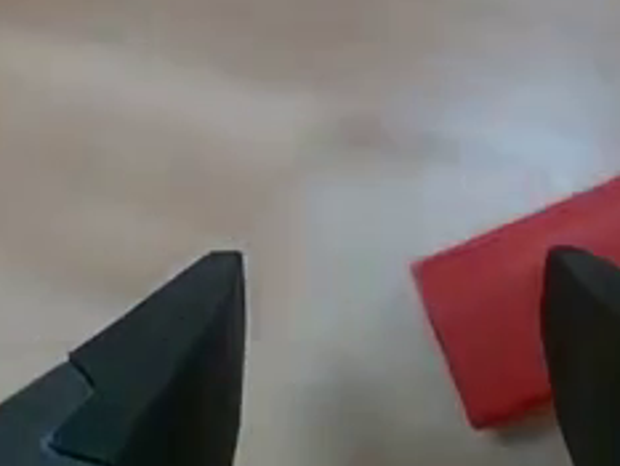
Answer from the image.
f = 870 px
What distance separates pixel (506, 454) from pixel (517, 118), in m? 0.051 m
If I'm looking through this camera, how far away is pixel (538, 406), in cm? 12.9 cm
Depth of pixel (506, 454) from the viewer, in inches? 5.2 in
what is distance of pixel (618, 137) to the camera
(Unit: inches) 5.2 in
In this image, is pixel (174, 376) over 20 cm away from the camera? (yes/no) no
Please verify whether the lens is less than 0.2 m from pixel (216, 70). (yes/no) yes
